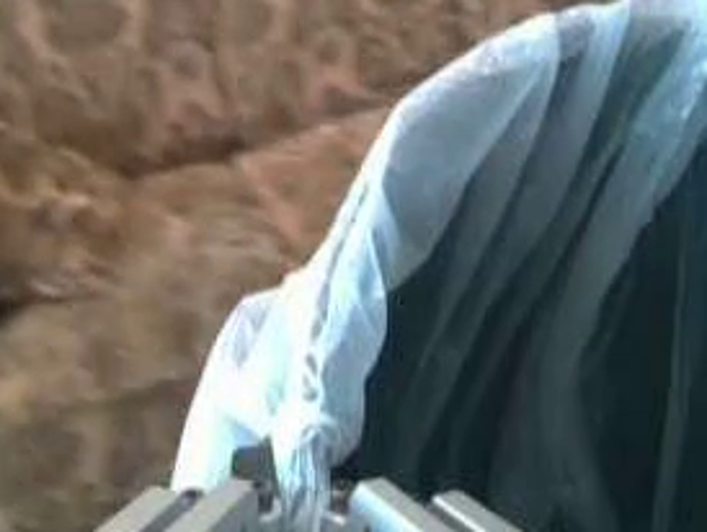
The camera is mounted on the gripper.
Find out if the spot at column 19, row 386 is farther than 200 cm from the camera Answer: no
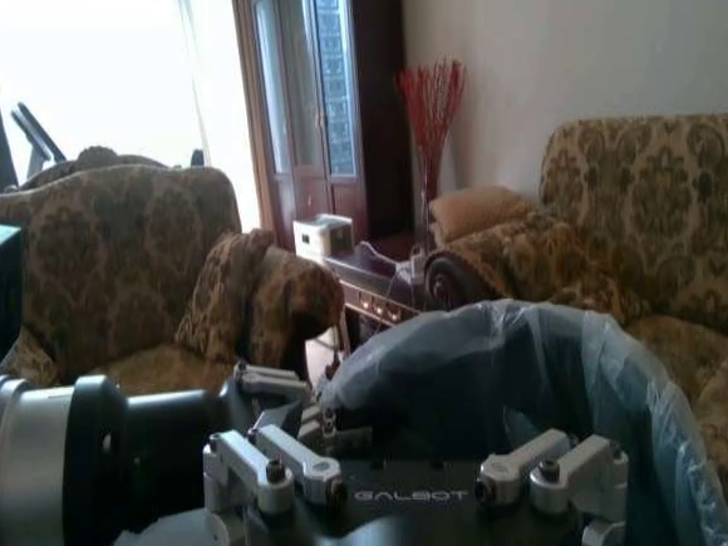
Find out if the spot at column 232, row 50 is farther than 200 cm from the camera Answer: yes
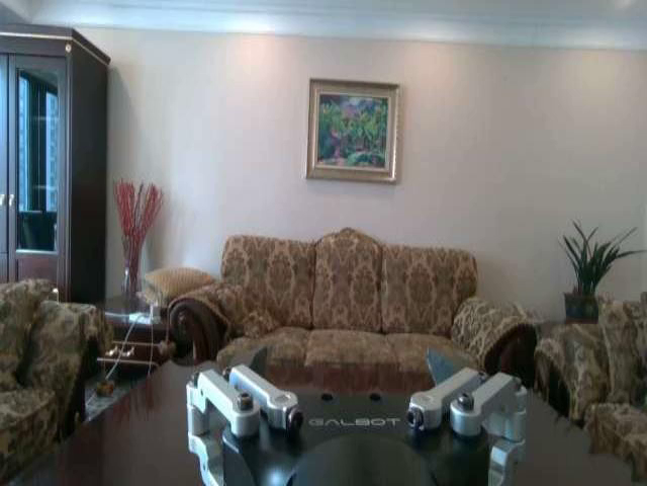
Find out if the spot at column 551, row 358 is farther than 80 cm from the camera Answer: yes
